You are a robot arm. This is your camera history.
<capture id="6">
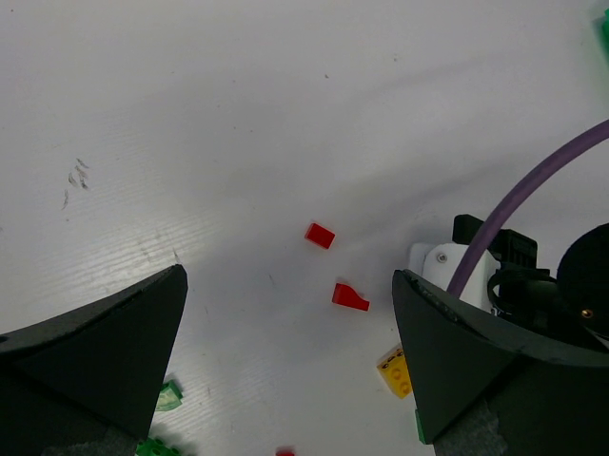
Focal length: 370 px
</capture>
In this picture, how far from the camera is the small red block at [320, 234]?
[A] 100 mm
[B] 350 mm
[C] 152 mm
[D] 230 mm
B
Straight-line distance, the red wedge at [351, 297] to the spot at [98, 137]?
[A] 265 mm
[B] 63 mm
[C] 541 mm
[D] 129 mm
A
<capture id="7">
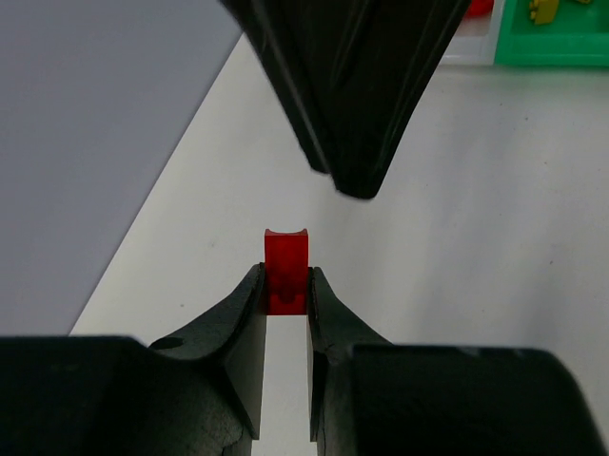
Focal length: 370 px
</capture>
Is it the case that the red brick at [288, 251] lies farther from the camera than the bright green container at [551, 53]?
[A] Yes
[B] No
B
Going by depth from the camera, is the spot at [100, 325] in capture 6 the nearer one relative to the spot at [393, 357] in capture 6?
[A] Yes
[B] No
A
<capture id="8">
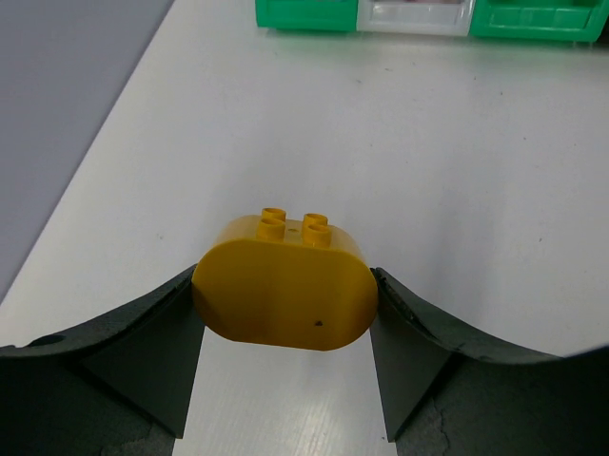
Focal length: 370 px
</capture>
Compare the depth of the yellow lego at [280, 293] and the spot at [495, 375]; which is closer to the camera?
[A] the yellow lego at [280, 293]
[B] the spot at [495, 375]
B
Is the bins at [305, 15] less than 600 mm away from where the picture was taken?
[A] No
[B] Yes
B
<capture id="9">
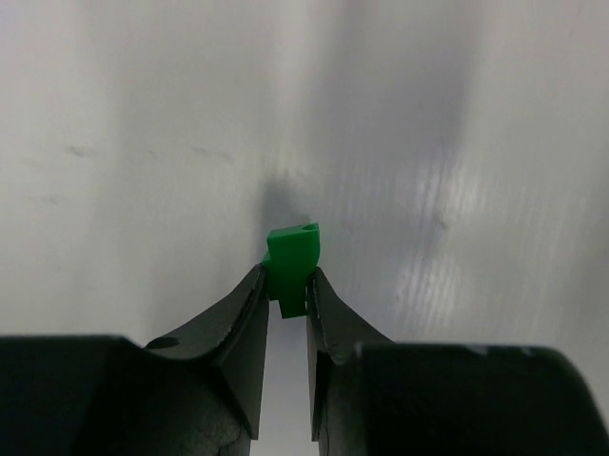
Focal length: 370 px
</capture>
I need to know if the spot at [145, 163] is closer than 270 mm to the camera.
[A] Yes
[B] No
A
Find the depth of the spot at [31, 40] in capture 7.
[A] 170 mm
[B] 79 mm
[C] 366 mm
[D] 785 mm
C
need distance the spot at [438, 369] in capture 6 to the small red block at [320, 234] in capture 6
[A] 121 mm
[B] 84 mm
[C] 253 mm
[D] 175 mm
C
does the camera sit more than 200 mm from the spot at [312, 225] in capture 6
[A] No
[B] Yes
B
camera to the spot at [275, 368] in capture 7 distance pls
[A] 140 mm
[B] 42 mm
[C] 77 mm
B
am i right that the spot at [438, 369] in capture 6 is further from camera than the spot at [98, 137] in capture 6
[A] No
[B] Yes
A
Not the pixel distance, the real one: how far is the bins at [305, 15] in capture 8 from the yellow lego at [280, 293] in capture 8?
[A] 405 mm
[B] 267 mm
A
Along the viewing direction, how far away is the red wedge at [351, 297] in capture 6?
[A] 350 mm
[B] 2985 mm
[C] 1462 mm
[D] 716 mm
A
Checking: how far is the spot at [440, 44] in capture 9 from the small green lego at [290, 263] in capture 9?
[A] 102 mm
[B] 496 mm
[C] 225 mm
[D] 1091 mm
A
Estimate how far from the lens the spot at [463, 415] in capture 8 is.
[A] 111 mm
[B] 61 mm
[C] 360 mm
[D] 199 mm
B
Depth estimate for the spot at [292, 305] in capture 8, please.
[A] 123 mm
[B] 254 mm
A
